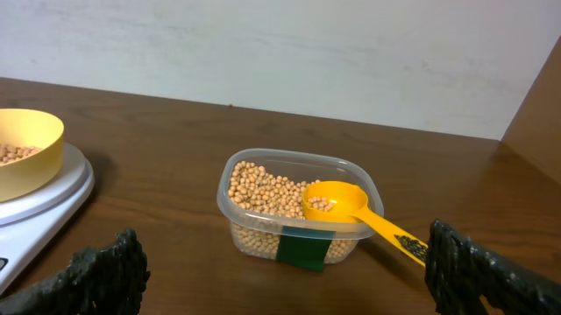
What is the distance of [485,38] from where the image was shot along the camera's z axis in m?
0.540

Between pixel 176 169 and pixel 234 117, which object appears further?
pixel 234 117

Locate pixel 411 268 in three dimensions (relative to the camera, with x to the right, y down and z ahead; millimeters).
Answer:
(144, 121, 304)

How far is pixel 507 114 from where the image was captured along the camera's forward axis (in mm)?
618

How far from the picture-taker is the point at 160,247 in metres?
0.284

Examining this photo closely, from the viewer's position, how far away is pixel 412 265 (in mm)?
308

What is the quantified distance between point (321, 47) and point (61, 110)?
19.10 inches

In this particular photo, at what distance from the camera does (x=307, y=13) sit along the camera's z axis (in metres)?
0.515

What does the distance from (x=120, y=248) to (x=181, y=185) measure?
29.1 cm

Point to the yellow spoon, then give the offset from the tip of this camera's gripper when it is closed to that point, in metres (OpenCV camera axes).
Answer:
[337,203], offset (0.065, 0.016, 0.212)

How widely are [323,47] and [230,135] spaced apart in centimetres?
24.7

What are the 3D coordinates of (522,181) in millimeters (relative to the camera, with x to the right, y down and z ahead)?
(438, 46, 503)

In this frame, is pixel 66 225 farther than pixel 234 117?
No

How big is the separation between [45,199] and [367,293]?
32.1 cm

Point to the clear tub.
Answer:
[289, 225]

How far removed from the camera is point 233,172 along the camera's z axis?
0.955 ft

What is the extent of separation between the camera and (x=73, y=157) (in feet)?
1.064

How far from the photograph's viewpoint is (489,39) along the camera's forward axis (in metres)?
0.541

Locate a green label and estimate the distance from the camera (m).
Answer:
[301, 248], 0.265 m
